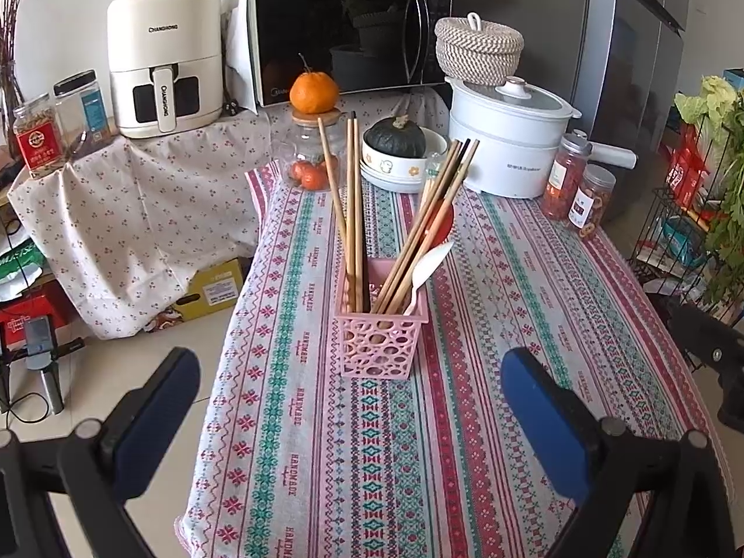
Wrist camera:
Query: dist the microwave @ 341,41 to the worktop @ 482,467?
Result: Roughly 70.1cm.
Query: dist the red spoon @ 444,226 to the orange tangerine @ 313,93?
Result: Roughly 34.2cm.
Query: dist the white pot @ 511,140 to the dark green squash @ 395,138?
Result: Roughly 18.9cm.
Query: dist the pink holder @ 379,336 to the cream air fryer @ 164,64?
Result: Roughly 57.6cm.
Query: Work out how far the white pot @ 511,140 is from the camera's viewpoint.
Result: 51.4cm, roughly.
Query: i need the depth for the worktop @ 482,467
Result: 26.0cm or so.
